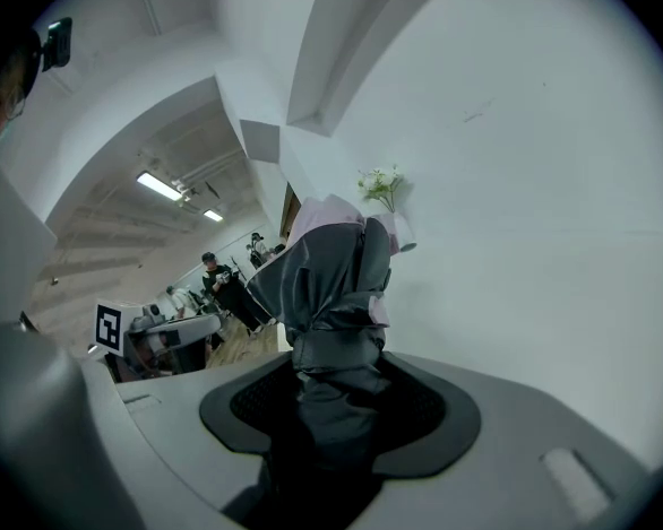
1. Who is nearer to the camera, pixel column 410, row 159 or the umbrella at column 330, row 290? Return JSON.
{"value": "umbrella at column 330, row 290"}
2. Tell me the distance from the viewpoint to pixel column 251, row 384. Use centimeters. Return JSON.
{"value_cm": 6.4}
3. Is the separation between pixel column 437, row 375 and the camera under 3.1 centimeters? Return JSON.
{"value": false}
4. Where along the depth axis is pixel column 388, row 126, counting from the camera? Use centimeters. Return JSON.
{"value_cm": 42.9}
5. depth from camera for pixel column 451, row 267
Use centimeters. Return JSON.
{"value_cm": 34.6}
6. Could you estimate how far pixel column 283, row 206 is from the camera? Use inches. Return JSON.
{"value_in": 80.6}
